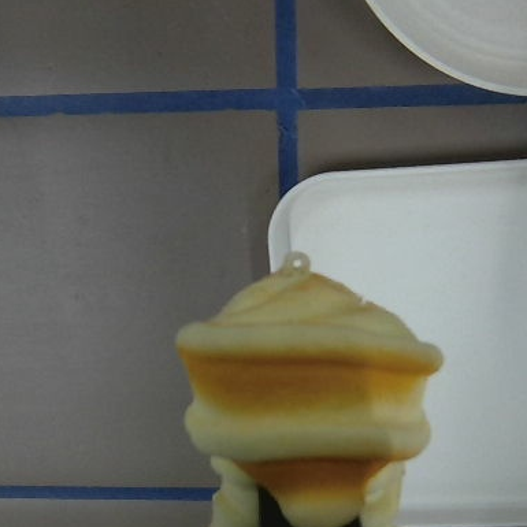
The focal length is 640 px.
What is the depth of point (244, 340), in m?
0.13
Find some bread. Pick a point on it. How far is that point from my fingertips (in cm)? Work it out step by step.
Where the fingertips would meet: at (304, 522), depth ~ 16.0 cm
Bread: at (307, 375), depth ~ 12.8 cm
Forward = object depth - fingertip depth = 12.8 - 16.0 = -3.2 cm
Right of the fingertips ~ -0.2 cm
Down from the fingertips ~ -4.1 cm
Total distance = sqrt(forward**2 + right**2 + down**2) = sqrt((-3.2)**2 + (-0.2)**2 + (-4.1)**2) = 5.2 cm
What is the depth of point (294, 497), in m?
0.13
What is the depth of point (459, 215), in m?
0.33
